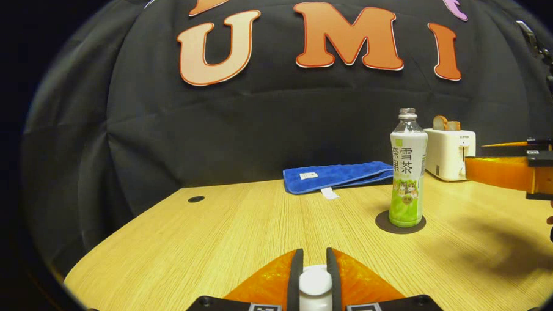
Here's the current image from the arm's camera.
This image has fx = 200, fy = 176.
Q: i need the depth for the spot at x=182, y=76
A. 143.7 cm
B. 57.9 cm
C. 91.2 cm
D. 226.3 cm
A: B
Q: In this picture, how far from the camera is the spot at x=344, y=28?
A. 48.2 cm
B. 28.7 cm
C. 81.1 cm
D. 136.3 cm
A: A
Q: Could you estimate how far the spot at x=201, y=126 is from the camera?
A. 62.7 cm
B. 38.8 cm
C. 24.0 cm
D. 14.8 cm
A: A
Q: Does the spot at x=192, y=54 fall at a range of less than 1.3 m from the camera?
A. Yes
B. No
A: A
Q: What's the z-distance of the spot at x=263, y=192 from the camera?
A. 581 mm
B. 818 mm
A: A
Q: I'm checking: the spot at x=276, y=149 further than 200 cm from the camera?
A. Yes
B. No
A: B
